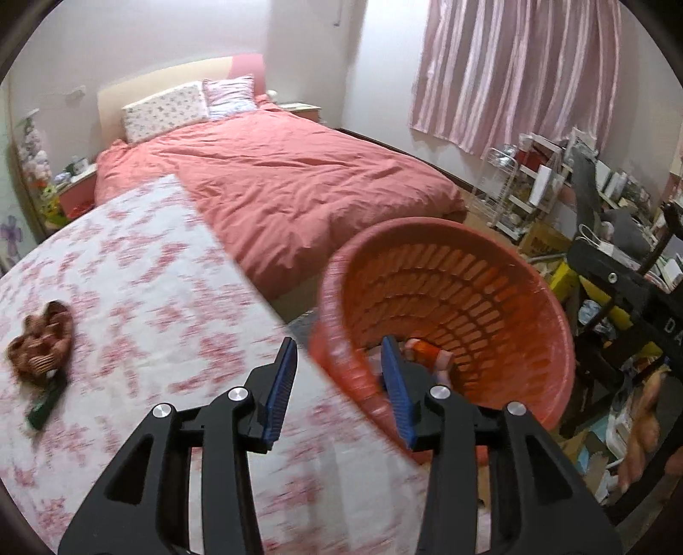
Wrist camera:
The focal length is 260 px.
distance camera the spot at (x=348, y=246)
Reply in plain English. The depth of the spot at (x=348, y=246) is 0.26 metres.
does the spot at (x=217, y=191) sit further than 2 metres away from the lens No.
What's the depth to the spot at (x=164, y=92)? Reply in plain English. In this image, the depth of the spot at (x=164, y=92) is roughly 1.26 metres.
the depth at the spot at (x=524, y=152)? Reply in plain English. Measured from the camera, the spot at (x=524, y=152) is 1.29 metres away.
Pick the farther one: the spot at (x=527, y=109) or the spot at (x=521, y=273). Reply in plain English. Between the spot at (x=521, y=273) and the spot at (x=527, y=109), the one that lies farther from the camera is the spot at (x=527, y=109).
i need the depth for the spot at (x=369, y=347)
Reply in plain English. The camera is separated from the spot at (x=369, y=347) by 0.43 metres.
